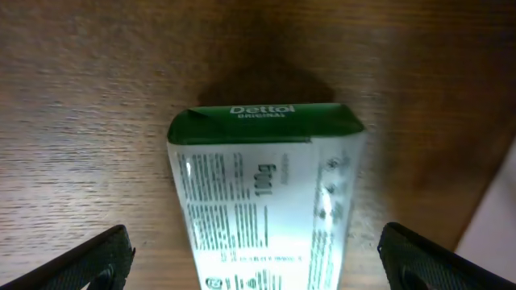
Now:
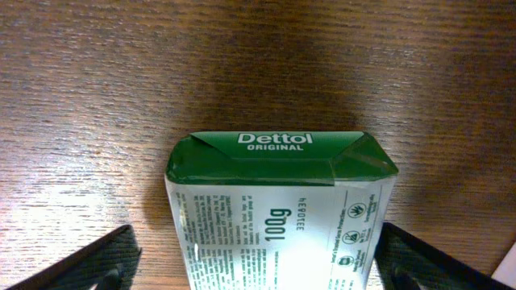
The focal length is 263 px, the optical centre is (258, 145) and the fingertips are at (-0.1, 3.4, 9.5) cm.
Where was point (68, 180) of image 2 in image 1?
[77, 158]
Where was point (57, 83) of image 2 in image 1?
[67, 66]
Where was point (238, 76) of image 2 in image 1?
[228, 57]
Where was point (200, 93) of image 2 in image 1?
[195, 73]
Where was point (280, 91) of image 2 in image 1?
[266, 70]
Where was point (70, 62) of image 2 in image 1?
[79, 47]
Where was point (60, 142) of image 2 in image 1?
[70, 121]
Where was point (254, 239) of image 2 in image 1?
[245, 194]
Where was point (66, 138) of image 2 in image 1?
[75, 118]
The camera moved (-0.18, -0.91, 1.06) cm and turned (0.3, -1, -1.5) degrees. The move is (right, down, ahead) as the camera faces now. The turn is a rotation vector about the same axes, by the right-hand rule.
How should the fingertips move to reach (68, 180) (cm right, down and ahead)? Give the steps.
Match in image 1: (77, 158)
Lens distortion: small
With the camera's turn undone = (77, 158) rotated by (-0.3, 1, 1.5) degrees = (83, 155)
Parallax in y = 155 - 180 = -25 px
Pixels from centre = 155 - 145 = 10 px
Depth = (focal length * move down - pixels from centre * move ahead) / parallax = (263 * (-0.91) - 10 * 1.06) / (-25) = (-239.33 - 10.6) / (-25) = -249.93 / (-25) = 10.0 cm
Right of the camera = (x - centre x) * depth / focal length = (68 - 258) * 10.0 / 263 = -7.2 cm
Down from the camera = (y - centre y) * depth / focal length = (180 - 145) * 10.0 / 263 = 1.3 cm
From the fingertips = (right, down, depth) - fingertips = (-7.2, 1.3, 10.0) - (-0.1, 3.4, 9.5) = (-7.1, -2.1, 0.5) cm
Would the fingertips close on that exact spot? no
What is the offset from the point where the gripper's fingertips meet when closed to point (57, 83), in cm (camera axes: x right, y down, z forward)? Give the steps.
Match in image 1: (67, 66)
Lens distortion: small
With the camera's turn undone = (67, 66) rotated by (-0.3, 1, 1.5) degrees = (76, 64)
Parallax in x = 76 - 57 = 19 px
Pixels from centre = 76 - 258 = -182 px
Depth = (focal length * move right - pixels from centre * move ahead) / parallax = (263 * (-0.18) - (-182) * 1.06) / 19 = (-47.34 - (-192.92)) / 19 = 145.58 / 19 = 7.7 cm
Right of the camera = (x - centre x) * depth / focal length = (57 - 258) * 7.7 / 263 = -5.9 cm
Down from the camera = (y - centre y) * depth / focal length = (83 - 145) * 7.7 / 263 = -1.8 cm
From the fingertips = (right, down, depth) - fingertips = (-5.9, -1.8, 7.7) - (-0.1, 3.4, 9.5) = (-5.8, -5.2, -1.8) cm
Would the fingertips close on that exact spot? no
